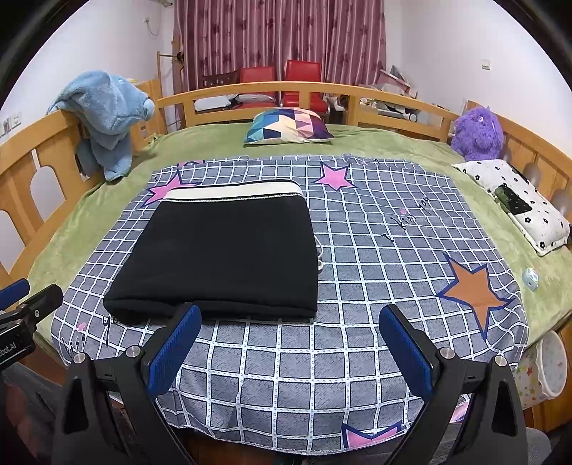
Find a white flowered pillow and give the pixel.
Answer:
(515, 200)

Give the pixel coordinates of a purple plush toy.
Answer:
(477, 134)

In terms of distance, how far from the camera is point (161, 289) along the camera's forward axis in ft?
0.835

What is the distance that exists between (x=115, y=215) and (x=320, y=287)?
0.579 metres

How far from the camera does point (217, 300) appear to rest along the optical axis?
0.259 metres

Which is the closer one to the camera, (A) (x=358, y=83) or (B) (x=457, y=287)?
(B) (x=457, y=287)

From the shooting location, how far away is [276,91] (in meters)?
0.957

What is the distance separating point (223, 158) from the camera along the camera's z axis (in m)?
0.681

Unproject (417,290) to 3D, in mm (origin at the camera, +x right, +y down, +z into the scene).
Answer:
(211, 78, 319)

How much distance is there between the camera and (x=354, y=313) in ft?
0.968

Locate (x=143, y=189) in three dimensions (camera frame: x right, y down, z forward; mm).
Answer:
(-466, -172, 575)

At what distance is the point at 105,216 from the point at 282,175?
0.552 metres

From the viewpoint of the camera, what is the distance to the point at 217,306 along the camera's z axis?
259 millimetres

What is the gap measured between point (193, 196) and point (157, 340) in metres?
0.388

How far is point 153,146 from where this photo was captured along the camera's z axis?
0.937 meters

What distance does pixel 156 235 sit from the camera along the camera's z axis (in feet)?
1.137

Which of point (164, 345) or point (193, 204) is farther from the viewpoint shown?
point (193, 204)

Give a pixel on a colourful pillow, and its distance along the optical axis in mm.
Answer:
(290,127), 825 mm

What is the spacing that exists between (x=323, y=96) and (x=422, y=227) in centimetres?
207.9

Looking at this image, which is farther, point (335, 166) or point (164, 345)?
point (335, 166)
